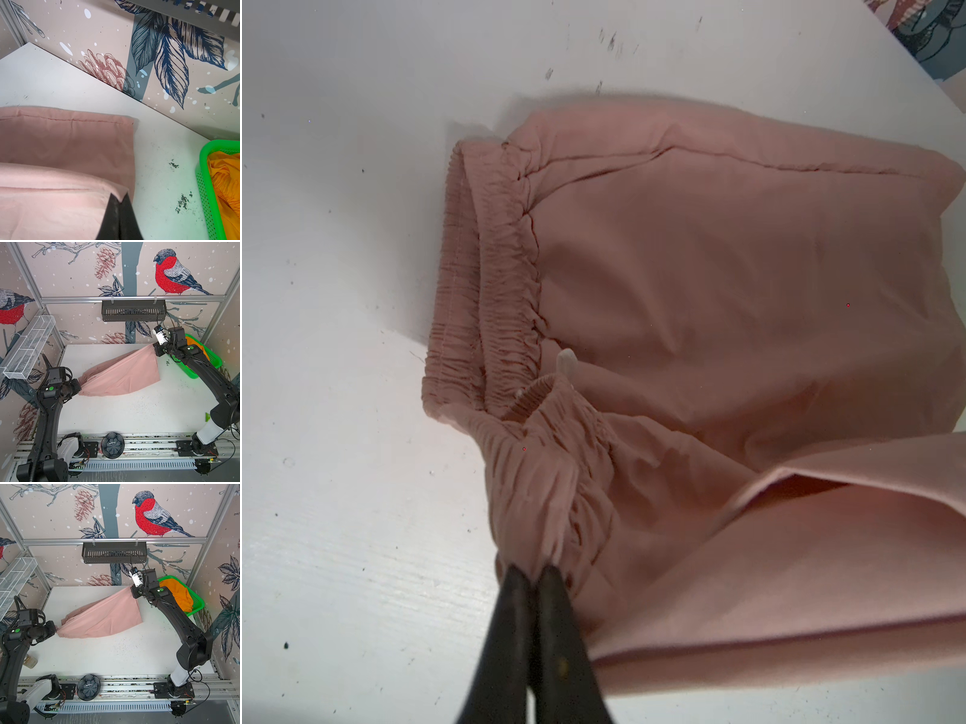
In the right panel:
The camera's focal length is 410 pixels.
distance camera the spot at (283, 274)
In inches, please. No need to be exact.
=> Roughly 8 in.
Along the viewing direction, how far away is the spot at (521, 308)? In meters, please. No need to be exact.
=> Estimated at 0.25 m.
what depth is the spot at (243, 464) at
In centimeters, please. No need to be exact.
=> That's 19 cm.
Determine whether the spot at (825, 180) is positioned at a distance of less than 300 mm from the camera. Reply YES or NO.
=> NO
